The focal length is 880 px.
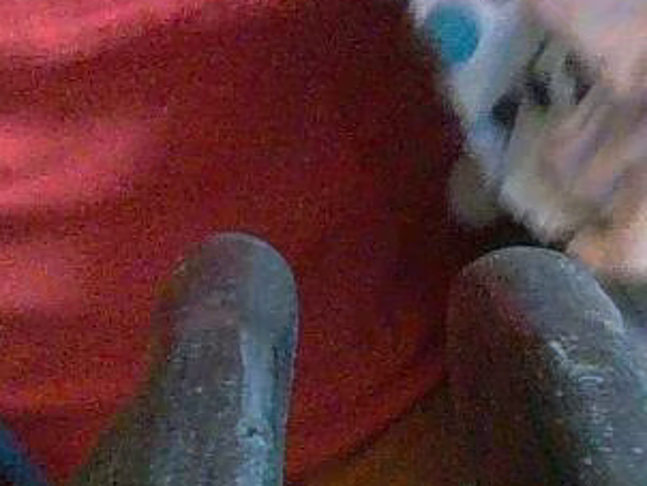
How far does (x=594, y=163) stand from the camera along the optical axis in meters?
0.349

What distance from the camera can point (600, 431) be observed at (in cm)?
6.5

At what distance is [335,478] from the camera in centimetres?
67.7

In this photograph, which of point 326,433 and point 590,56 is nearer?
point 590,56

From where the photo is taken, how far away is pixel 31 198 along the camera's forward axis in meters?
0.361

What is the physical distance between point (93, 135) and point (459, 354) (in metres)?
0.283

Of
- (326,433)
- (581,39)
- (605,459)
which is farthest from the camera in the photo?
(326,433)

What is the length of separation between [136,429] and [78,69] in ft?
0.929

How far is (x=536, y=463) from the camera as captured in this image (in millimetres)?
70

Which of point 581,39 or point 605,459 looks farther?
point 581,39

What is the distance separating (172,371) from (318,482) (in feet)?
2.069

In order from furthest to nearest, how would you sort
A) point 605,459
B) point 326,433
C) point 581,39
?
point 326,433, point 581,39, point 605,459

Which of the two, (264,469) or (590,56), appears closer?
(264,469)

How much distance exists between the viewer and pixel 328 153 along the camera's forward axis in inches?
18.25

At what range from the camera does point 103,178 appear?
38.0cm

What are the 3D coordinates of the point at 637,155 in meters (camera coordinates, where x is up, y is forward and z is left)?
(0.034, 0.331, -0.120)

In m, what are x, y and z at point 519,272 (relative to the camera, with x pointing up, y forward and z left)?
(-0.003, 0.092, -0.021)

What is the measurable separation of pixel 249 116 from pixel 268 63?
0.029 m

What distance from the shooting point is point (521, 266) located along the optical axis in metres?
0.093

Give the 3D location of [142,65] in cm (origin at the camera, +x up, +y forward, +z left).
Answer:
(7.2, 34.7, 7.4)

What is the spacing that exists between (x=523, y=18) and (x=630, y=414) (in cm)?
29.8

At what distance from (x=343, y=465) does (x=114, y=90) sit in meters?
0.425

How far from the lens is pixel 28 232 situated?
0.374m
